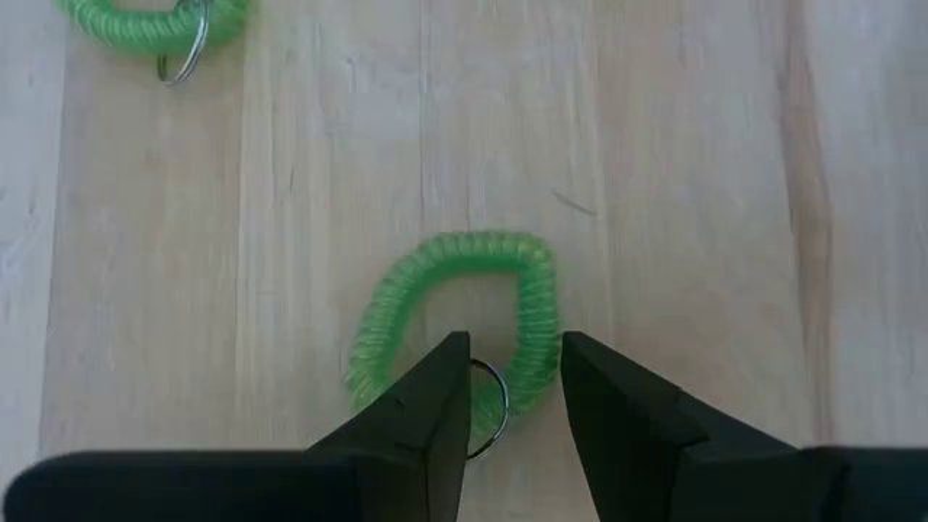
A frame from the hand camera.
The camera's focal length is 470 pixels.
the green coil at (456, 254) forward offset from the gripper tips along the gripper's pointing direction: 0.01 m.
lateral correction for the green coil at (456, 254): Left.
